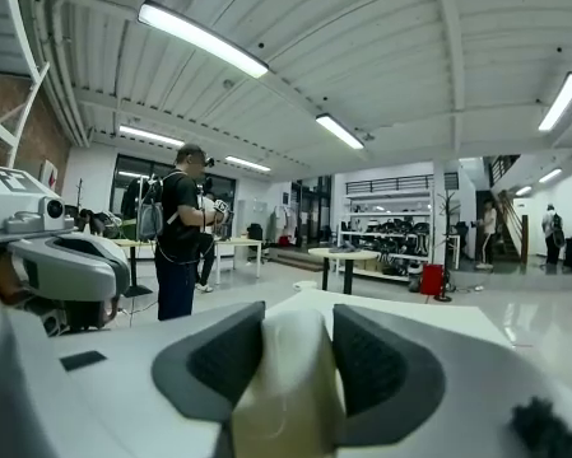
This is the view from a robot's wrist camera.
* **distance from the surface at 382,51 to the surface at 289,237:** 5.04m
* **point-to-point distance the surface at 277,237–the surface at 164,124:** 4.15m
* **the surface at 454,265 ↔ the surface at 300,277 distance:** 3.25m
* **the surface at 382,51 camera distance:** 1.28m
